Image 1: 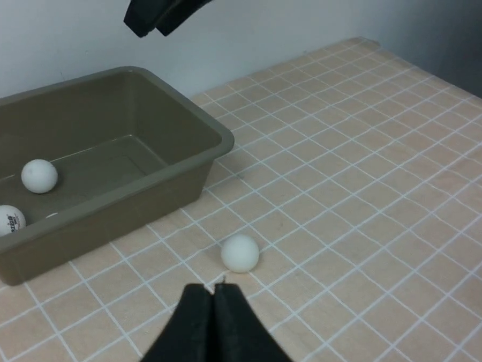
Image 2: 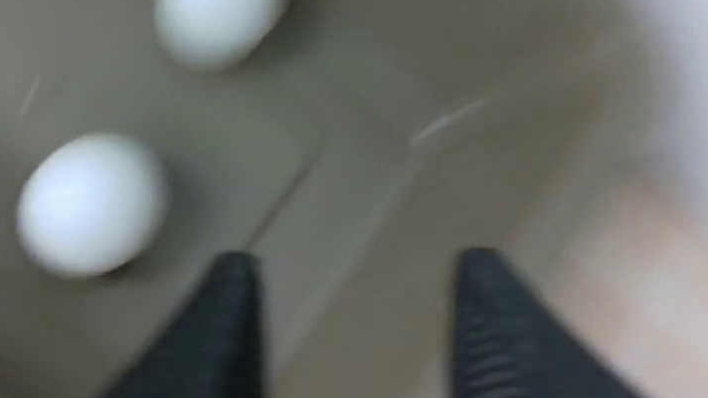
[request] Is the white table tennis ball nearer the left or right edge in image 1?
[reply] left
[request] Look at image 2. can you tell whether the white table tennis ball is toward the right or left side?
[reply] left
